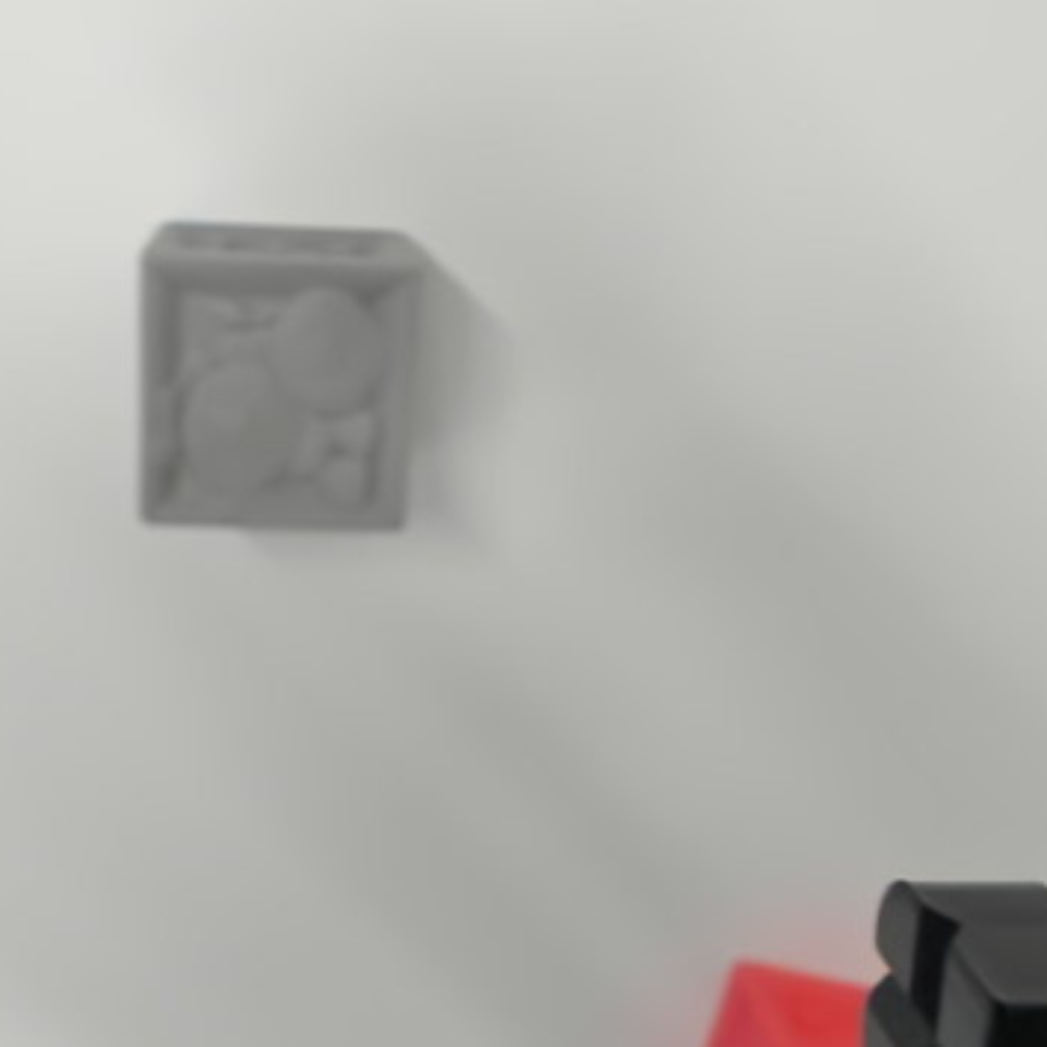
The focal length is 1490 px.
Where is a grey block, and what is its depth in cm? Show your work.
Location: (276, 329)
Opposite edges: (144, 371), (410, 383)
Size in the image = √((410 - 144)² + (383 - 371)²) = 266 px
True size ≈ 5.2 cm
Distance = focal length · true size / size in the image = 1490 · 5.2 / 266 = 29.1 cm
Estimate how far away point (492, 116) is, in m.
0.33
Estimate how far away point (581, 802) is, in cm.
37.2
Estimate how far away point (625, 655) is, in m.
0.36
